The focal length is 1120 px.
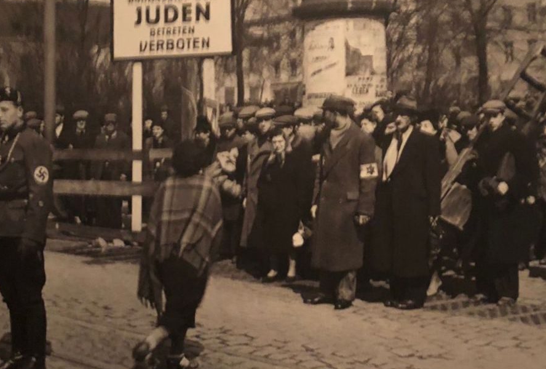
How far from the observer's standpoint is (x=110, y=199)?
16134 mm

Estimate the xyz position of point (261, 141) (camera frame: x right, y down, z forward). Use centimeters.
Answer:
(-13, -48, 1243)

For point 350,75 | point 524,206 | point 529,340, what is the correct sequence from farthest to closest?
point 350,75 → point 524,206 → point 529,340

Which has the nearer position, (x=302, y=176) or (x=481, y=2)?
(x=302, y=176)

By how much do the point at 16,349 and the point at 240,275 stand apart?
5140 millimetres

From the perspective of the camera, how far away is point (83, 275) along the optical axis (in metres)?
12.5

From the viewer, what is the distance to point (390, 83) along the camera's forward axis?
116ft

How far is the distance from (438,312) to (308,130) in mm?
2826

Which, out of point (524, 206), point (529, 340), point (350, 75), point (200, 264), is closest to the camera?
point (200, 264)

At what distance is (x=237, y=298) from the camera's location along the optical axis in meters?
10.9

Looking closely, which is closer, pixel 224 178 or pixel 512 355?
pixel 512 355

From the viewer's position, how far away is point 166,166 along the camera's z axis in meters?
14.7

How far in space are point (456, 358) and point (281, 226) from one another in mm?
4063

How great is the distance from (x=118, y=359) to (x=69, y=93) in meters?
30.7

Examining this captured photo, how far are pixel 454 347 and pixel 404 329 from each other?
80 centimetres

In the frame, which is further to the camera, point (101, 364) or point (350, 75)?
point (350, 75)

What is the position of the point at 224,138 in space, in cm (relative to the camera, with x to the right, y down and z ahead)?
(-57, -54, 1329)

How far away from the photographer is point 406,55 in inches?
1435

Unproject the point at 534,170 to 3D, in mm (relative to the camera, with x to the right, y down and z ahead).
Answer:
(2420, -134, 10312)

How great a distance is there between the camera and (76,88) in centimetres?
3881

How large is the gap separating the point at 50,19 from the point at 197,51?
2976 millimetres

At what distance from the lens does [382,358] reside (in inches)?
317

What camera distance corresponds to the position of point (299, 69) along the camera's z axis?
44.1 meters
